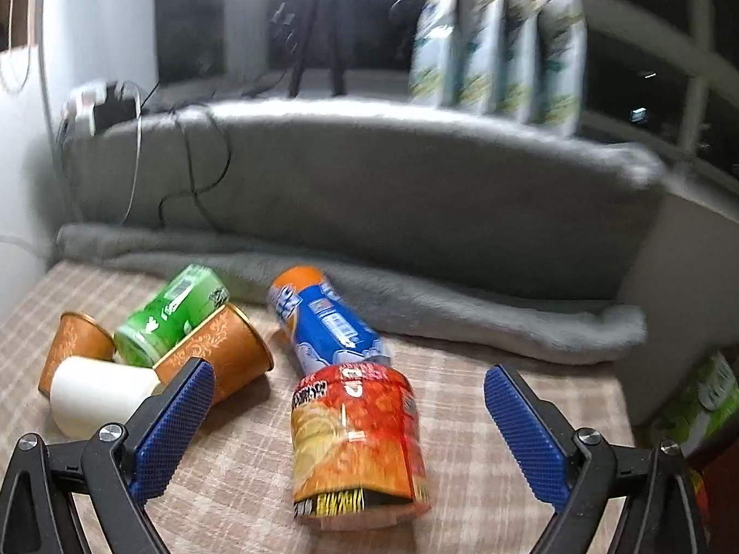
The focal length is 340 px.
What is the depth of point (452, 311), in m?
0.292
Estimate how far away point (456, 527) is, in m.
0.171
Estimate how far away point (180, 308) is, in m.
0.280
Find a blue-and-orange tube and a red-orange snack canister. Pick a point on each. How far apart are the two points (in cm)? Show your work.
Blue-and-orange tube: at (323, 317), depth: about 26.1 cm
Red-orange snack canister: at (359, 443), depth: about 16.0 cm
Offset across the image: about 5.9 cm
Depth offset = 26.1 - 16.0 = 10.1 cm
Distance = sqrt(offset across the image^2 + depth offset^2) = sqrt(5.9^2 + 10.1^2) = 11.7 cm
